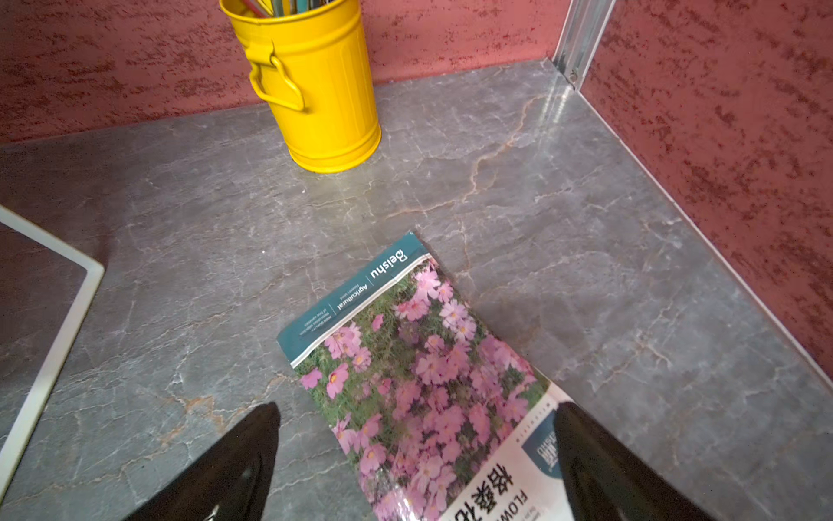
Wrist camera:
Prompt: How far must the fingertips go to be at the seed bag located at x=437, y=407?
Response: 73 mm

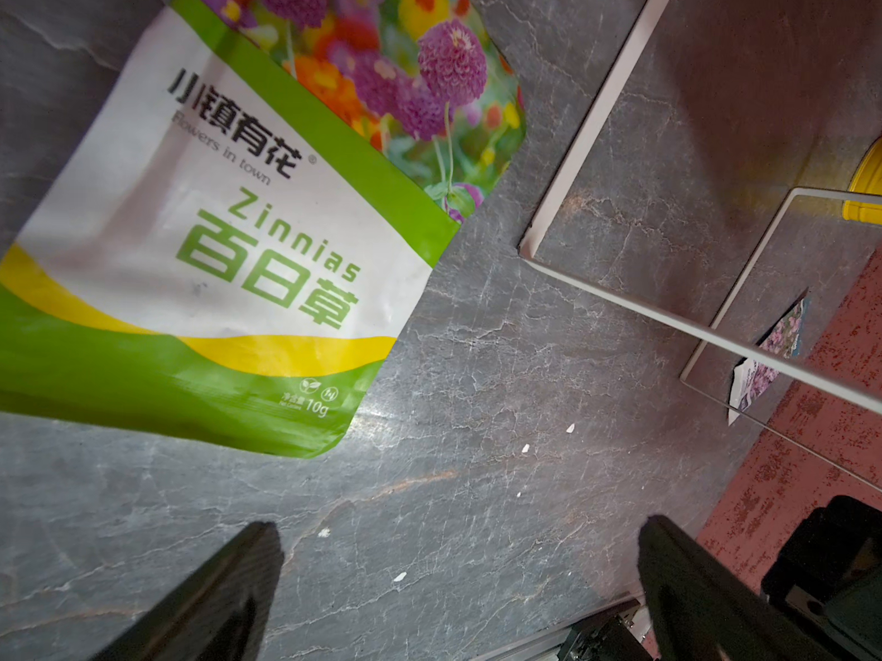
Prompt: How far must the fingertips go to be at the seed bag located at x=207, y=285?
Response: 106 mm

